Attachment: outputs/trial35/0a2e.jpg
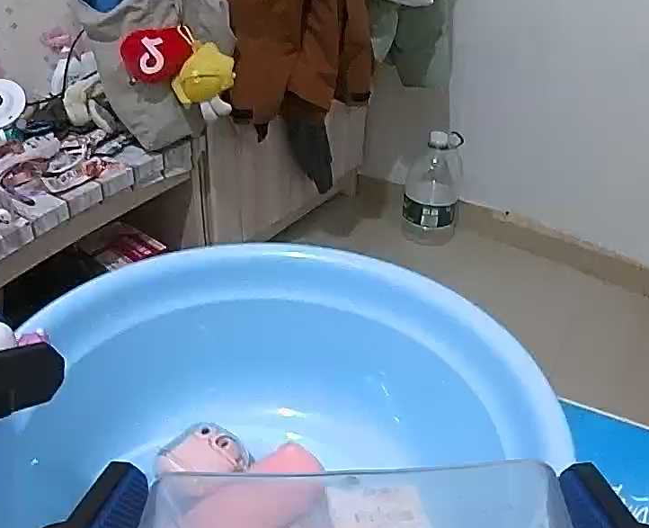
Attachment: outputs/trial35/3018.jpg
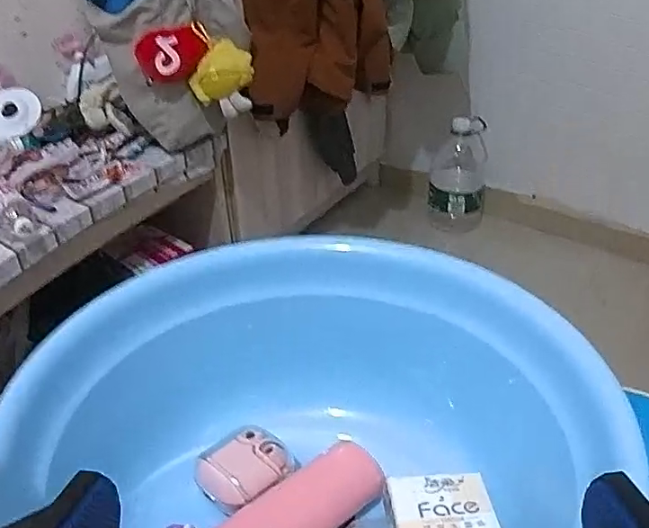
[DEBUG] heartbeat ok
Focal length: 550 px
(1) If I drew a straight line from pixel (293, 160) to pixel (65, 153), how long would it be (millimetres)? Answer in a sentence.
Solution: The actual distance between pixel (293, 160) and pixel (65, 153) is close to 560mm.
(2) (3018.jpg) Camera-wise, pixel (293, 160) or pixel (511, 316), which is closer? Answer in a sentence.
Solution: Between pixel (511, 316) and pixel (293, 160), the nearer to the camera turns out to be pixel (511, 316).
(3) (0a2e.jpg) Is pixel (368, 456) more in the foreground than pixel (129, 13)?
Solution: yes
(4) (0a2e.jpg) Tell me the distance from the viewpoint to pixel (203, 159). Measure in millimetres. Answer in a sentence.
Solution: From the look of it, pixel (203, 159) is 1121mm from the camera.
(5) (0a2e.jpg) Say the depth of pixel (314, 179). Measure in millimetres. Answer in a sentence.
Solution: The distance from the camera to pixel (314, 179) is 1430mm.
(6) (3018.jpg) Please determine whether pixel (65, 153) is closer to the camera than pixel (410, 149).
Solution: yes
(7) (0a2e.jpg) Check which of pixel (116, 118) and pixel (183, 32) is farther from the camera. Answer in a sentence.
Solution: Between pixel (183, 32) and pixel (116, 118), the one that lies farther from the camera is pixel (116, 118).
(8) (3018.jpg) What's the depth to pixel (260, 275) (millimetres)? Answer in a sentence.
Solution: The depth at pixel (260, 275) is 294mm.
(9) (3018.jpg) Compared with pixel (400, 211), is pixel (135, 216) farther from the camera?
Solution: no
